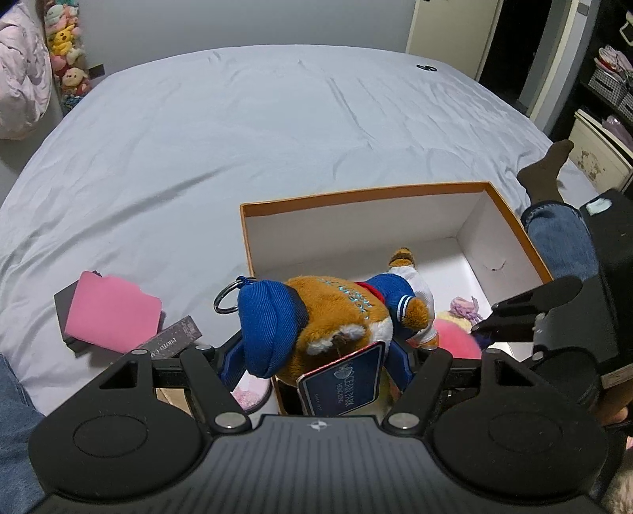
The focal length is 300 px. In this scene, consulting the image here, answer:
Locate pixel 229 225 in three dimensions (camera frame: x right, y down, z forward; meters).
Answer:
(-0.101, -0.048, 0.312)

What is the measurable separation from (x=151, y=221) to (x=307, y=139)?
9.91 inches

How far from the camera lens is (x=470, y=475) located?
0.038 meters

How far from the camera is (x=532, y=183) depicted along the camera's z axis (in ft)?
1.284

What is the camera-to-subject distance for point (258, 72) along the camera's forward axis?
0.617 m

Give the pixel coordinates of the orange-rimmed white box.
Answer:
(355, 193)

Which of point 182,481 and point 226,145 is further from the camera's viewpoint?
point 226,145

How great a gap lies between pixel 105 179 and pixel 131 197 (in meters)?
0.103

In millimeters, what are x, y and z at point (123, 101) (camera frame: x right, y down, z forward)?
(-546, -460, 583)

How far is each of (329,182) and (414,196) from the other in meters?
0.143

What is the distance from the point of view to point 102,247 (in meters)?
0.284

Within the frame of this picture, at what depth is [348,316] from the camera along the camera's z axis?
114mm

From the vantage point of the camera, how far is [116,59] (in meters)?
1.144

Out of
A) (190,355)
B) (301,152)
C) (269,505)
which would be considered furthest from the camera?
(301,152)

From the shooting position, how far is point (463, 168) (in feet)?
1.310

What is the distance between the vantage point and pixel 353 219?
0.254m

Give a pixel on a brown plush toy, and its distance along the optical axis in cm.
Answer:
(336, 312), 11.5 cm

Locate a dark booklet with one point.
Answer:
(173, 335)

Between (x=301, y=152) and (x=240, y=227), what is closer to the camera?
(x=240, y=227)

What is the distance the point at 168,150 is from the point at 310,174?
244mm

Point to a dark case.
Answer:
[64, 304]
